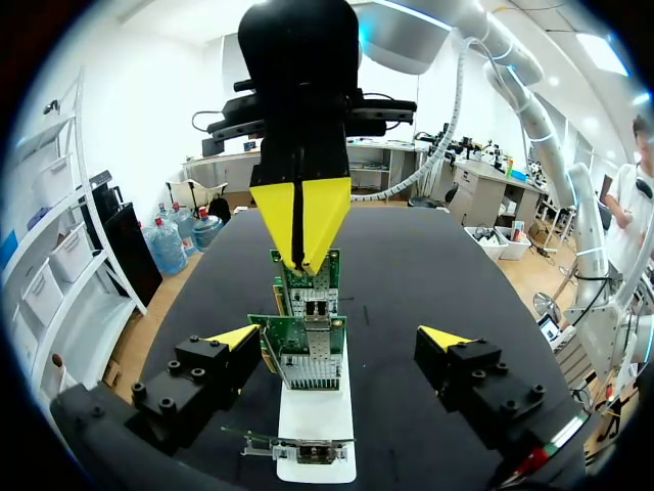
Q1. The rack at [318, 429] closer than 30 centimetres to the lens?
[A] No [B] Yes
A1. B

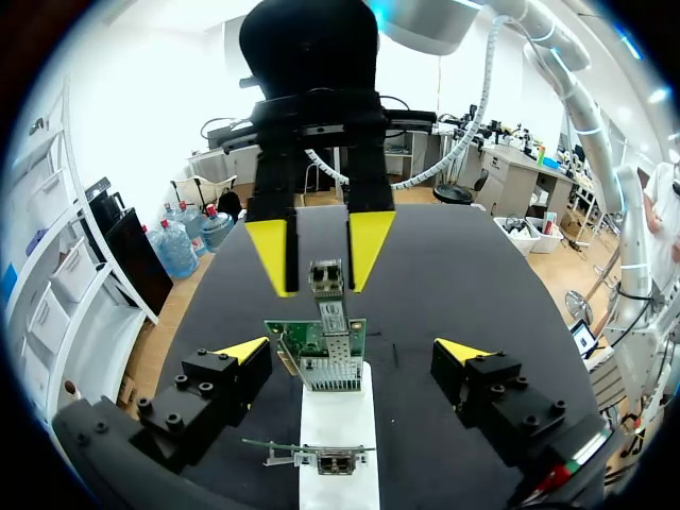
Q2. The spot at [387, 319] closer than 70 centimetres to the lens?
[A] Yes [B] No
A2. A

